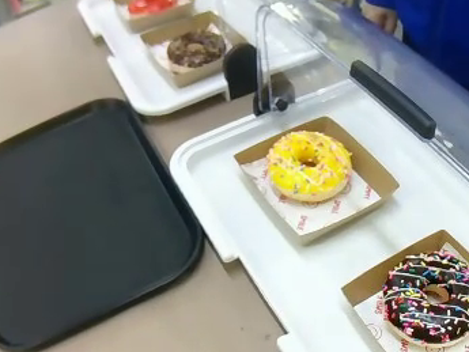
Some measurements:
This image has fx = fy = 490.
In camera coordinates, the yellow donut has a depth of 55 centimeters.
To grasp the yellow donut, the gripper must open about 9 centimeters.
